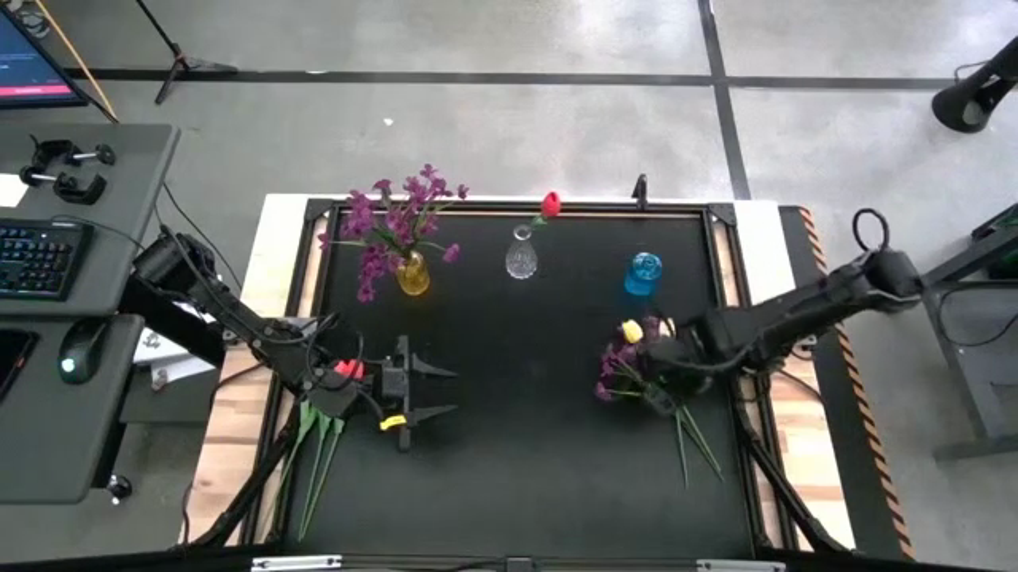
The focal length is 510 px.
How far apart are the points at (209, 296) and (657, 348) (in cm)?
65.0
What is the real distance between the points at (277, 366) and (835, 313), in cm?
85.6
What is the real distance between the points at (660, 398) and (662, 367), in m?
0.103
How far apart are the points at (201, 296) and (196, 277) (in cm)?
7.4
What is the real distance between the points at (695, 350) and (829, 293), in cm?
19.6
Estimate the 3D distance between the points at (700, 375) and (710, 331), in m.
0.123
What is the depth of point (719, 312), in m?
0.748
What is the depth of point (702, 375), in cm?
83.7
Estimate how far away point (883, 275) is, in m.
0.709
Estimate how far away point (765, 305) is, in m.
0.726
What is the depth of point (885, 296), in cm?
67.7
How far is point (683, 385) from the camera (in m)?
0.869
